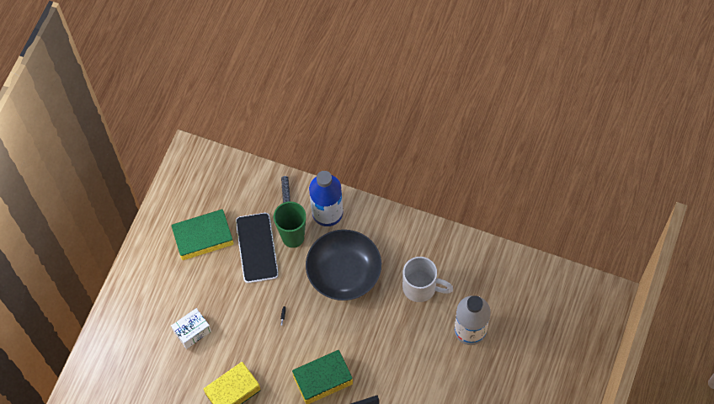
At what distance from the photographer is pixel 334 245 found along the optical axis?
287.4 cm

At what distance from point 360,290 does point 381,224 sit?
159mm

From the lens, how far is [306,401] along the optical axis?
2727mm

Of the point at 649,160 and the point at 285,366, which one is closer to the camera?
the point at 285,366

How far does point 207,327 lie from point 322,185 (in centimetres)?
36.3

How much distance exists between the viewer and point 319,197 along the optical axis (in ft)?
9.15

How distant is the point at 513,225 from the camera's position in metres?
3.56

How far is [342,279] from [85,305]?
0.86 meters

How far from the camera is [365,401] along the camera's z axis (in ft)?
7.38

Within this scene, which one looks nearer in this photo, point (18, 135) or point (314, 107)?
point (18, 135)

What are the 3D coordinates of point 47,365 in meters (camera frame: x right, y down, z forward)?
(-0.728, 0.385, 3.298)

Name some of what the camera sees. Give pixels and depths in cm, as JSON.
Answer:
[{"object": "bottle", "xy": [471, 320], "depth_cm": 268.5}, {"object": "box", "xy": [191, 328], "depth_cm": 277.8}]

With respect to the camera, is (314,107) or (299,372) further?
(314,107)

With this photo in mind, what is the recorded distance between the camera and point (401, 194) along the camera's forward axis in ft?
11.82

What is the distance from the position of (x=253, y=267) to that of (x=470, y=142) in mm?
987

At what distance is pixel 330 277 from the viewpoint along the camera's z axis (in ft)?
9.37

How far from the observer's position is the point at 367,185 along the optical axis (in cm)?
361.5

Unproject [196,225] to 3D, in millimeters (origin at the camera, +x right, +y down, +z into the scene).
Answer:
(-329, 48, 2879)
